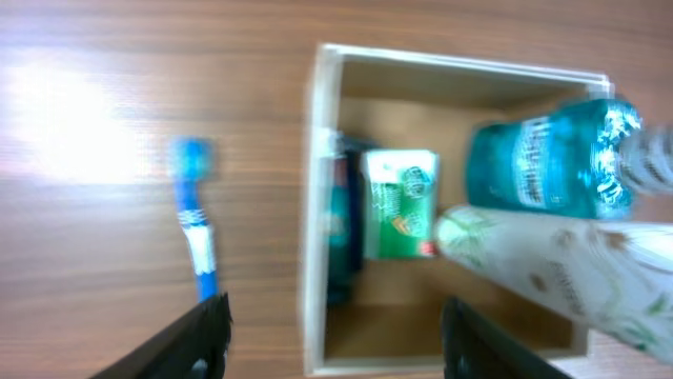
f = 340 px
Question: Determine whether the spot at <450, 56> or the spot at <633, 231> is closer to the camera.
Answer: The spot at <633, 231>.

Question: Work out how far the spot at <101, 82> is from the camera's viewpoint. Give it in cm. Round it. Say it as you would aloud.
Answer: Twenty-six centimetres.

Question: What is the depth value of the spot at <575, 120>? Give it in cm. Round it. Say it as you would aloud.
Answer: Twenty centimetres.

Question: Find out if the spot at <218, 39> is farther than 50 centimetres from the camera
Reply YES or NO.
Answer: NO.

